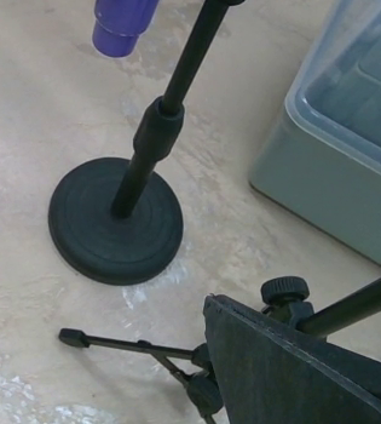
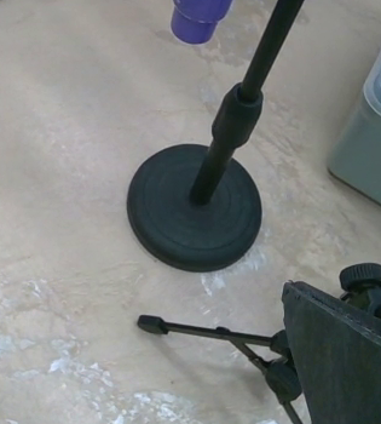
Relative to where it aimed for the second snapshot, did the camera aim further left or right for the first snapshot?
right
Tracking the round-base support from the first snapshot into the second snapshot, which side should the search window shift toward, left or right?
right
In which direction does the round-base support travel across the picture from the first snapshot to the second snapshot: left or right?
right
